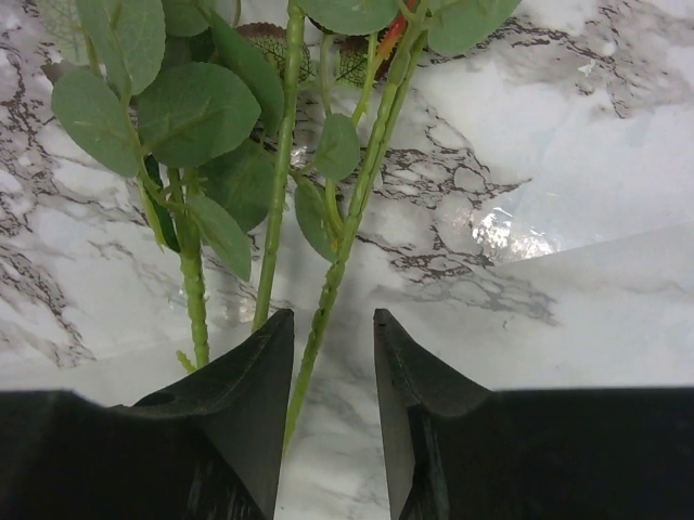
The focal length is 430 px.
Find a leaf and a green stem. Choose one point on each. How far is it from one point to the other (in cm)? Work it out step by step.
Leaf: pixel (198, 111), depth: about 12.9 cm
Green stem: pixel (295, 26), depth: about 12.9 cm
Gap across the image: about 3.9 cm
Depth gap = 12.9 - 12.9 = 0.0 cm
Straight-line distance = sqrt(gap across the image^2 + depth gap^2) = sqrt(3.9^2 + 0.0^2) = 3.9 cm
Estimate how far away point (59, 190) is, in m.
0.17
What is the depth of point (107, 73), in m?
0.12
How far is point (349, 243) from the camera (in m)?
0.16
